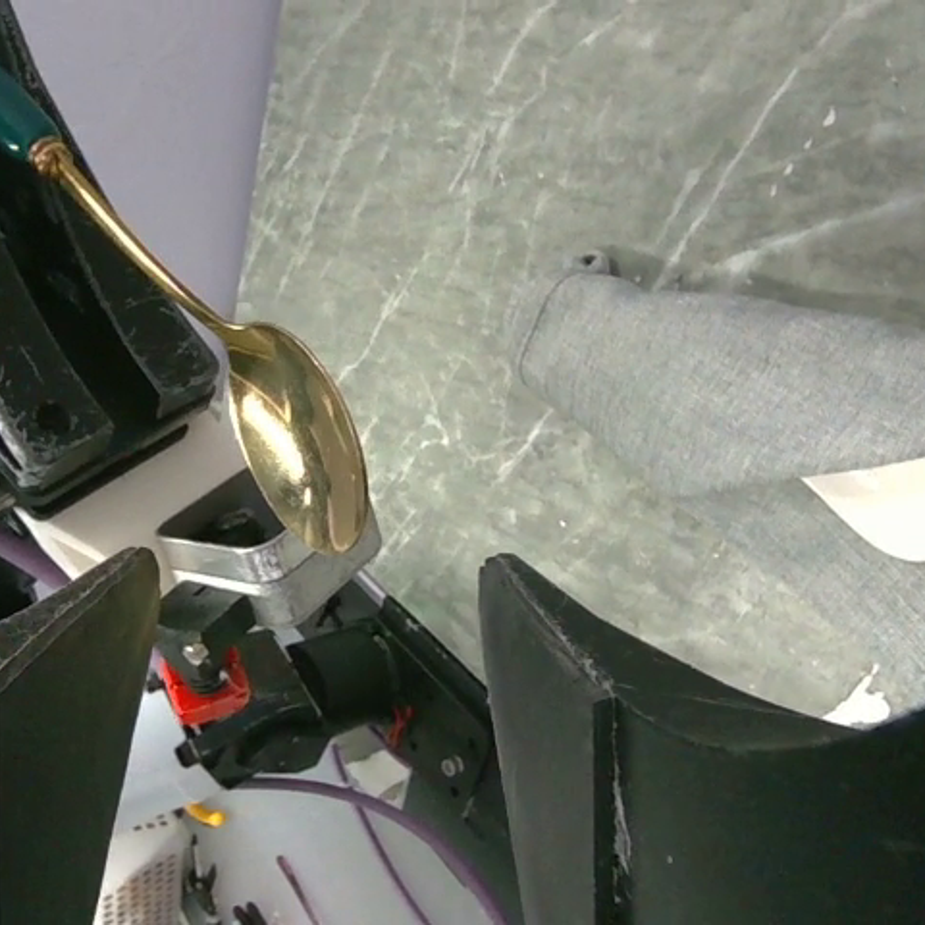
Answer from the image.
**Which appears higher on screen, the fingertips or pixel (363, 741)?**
The fingertips.

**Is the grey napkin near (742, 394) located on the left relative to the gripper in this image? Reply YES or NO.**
NO.

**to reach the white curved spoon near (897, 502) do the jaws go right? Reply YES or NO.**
YES.

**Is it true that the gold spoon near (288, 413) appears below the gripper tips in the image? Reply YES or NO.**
NO.

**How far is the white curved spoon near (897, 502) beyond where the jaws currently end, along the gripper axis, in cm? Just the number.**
8.5

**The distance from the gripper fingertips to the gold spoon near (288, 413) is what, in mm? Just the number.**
27

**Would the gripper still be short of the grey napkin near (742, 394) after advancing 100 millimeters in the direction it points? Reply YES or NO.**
YES.

